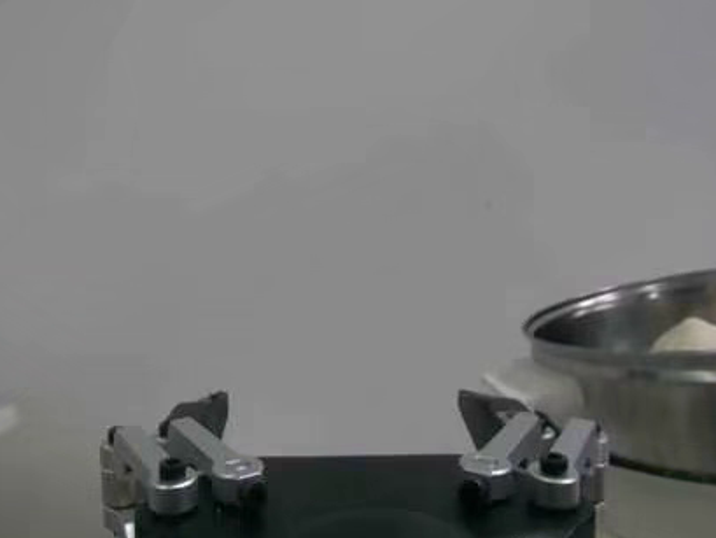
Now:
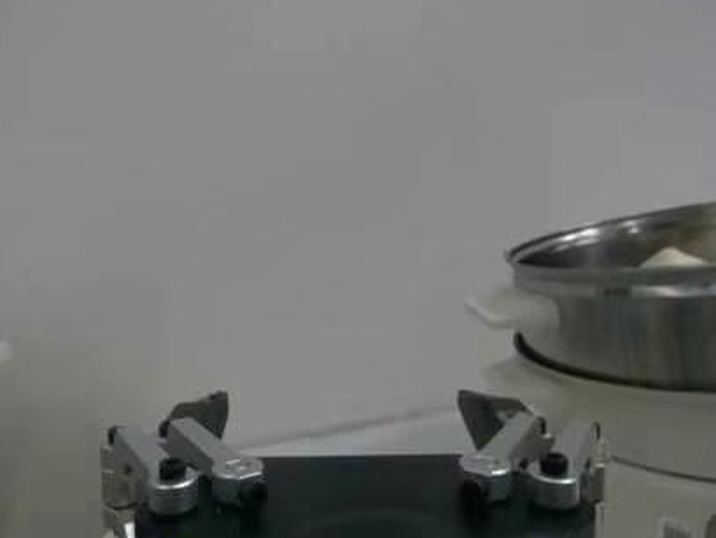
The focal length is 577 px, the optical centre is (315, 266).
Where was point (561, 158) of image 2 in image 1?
[574, 219]
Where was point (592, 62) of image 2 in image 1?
[602, 123]
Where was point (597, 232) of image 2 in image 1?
[615, 297]
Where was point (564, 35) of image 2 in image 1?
[573, 98]
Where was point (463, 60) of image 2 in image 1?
[472, 123]
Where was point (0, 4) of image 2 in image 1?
[18, 74]
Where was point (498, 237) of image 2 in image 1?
[512, 299]
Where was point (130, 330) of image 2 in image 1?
[138, 395]
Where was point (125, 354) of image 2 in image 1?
[132, 421]
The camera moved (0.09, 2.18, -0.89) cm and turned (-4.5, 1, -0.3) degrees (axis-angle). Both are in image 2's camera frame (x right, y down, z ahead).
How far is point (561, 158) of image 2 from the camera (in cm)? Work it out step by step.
Same point in image 1: (574, 219)
Lens distortion: small
Corrected for the turn = (574, 219) rotated by (4.5, -1, 0.3) degrees = (565, 175)
Parallax in y = 175 - 158 = 17 px
Pixels from centre = 175 - 266 = -91 px
Depth = (focal length * move down - pixels from centre * move ahead) / parallax = (577 * 2.18 - (-91) * (-0.89)) / 17 = (1257.86 - 80.99) / 17 = 1176.87 / 17 = 69.2 cm
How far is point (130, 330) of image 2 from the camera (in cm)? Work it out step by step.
Same point in image 1: (138, 395)
Lens distortion: small
Corrected for the turn = (138, 395) rotated by (4.5, -1, 0.3) degrees = (129, 348)
Parallax in y = 348 - 330 = 18 px
Pixels from centre = 348 - 266 = 82 px
Depth = (focal length * move down - pixels from centre * move ahead) / parallax = (577 * 2.18 - 82 * (-0.89)) / 18 = (1257.86 - (-72.98)) / 18 = 1330.84 / 18 = 73.9 cm
